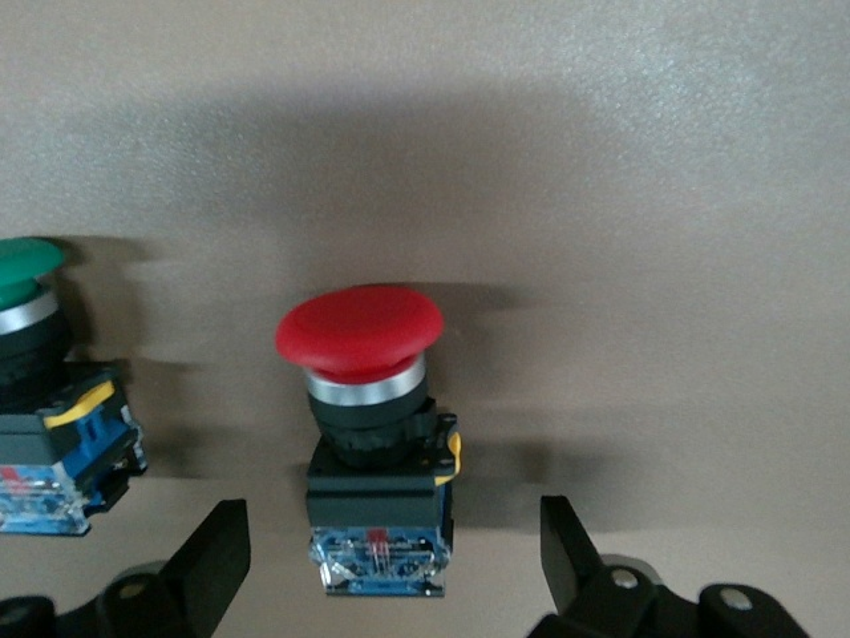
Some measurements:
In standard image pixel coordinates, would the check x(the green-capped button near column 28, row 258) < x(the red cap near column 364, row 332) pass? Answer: yes
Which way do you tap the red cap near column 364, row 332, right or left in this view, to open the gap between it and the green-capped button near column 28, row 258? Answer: right
